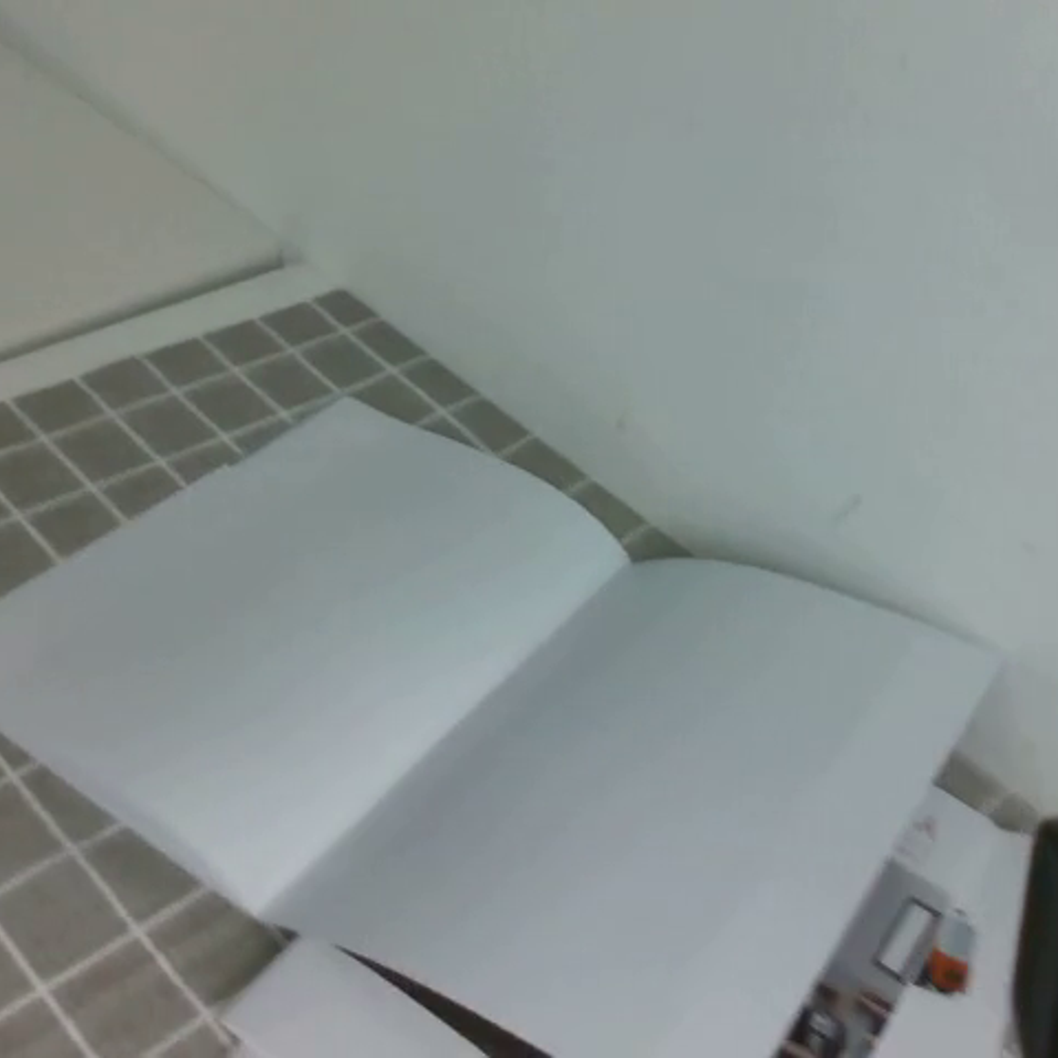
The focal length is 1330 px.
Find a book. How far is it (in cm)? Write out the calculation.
Location: (594, 792)
Edge pixels: (56, 566), (864, 889)
Size in the image = sqrt((864 - 56)**2 + (889 - 566)**2) = 870 px
Real size ~ 38.5 cm
Depth = focal length * real size / size in the image = 1330 * 38.5 / 870 = 58.9 cm
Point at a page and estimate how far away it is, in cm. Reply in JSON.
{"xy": [247, 660], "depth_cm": 59.9}
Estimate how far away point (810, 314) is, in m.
0.58
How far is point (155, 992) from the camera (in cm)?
50.5
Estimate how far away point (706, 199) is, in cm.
59.1
